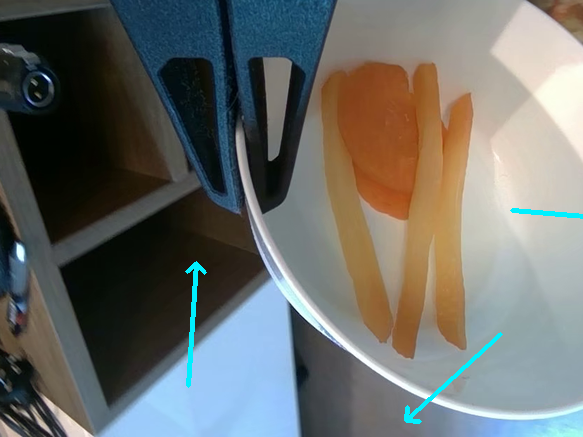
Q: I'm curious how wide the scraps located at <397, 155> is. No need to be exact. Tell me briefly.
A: It measures about 24 mm.
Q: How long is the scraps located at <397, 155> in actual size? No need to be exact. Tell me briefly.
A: I'd say 52 mm.
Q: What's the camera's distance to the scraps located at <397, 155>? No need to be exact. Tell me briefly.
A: Approximately 145 mm.
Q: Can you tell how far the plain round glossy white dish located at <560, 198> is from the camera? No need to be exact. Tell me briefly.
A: About 140 mm.
